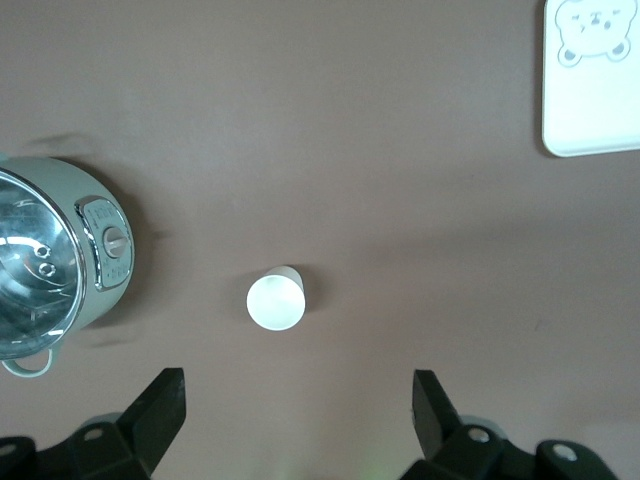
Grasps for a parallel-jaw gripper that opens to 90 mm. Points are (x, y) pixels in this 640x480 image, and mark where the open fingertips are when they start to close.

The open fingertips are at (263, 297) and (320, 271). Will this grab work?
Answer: No

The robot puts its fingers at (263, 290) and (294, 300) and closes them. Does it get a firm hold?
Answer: No

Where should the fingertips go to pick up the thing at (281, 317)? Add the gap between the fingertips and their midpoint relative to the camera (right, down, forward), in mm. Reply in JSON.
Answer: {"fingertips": [[248, 283], [309, 306]], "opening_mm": 90, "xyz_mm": [-61, 70, 535]}

